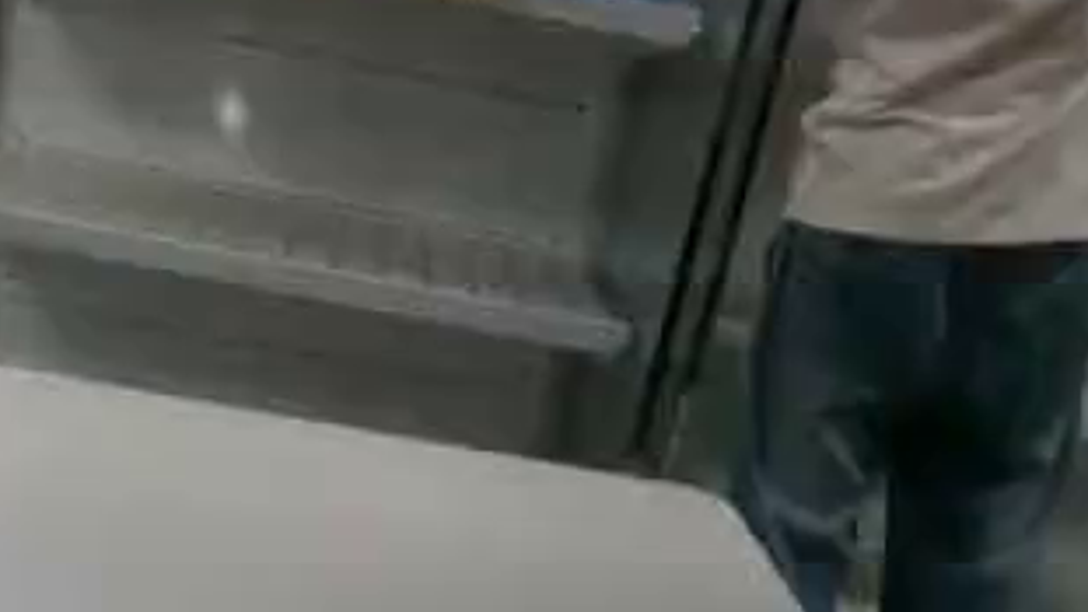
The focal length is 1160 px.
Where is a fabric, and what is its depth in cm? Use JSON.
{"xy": [928, 340], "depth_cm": 117.1}
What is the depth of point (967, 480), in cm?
123.0
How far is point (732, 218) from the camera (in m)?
1.245
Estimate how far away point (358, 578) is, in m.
0.526
